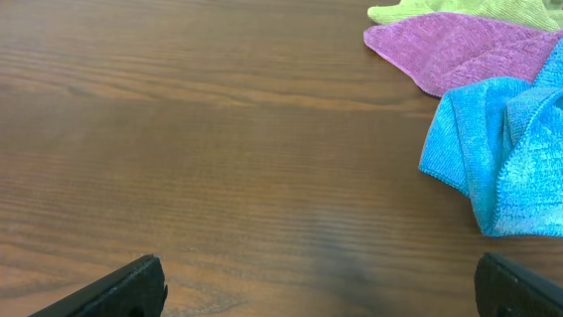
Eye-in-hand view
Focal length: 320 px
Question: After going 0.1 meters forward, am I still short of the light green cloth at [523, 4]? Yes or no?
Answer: Yes.

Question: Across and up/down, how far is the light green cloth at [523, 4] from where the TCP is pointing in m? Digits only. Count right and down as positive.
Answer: (+0.221, -0.082)

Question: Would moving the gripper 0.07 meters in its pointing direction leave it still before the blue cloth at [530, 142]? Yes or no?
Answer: Yes.

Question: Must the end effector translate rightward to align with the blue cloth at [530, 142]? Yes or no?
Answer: Yes.

